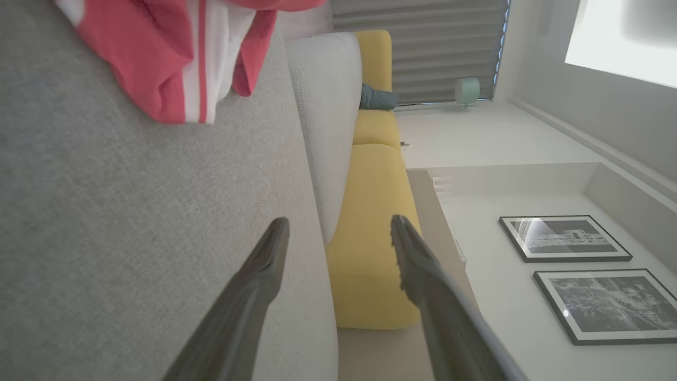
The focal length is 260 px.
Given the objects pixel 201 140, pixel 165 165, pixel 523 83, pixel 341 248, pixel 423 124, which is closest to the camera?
pixel 165 165

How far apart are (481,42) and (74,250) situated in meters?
4.137

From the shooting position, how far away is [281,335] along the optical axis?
0.286m

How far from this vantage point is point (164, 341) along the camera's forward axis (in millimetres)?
143

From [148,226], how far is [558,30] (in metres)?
3.885

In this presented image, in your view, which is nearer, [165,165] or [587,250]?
[165,165]

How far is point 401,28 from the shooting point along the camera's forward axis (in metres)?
3.176

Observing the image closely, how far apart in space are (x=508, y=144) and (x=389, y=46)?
4.839ft

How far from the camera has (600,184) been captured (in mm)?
1867

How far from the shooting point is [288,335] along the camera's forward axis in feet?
1.006

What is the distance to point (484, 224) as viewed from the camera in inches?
72.08

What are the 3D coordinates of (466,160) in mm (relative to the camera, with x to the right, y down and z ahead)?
(1039, -339, 2092)

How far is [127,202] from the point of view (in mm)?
122

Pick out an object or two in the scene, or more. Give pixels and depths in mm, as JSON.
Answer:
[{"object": "striped hem", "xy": [195, 79], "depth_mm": 139}]

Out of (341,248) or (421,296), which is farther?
(341,248)

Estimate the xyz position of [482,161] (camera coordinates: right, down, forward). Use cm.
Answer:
(115.2, -32.5, 205.1)

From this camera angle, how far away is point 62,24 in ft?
0.306

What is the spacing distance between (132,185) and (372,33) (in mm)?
2922
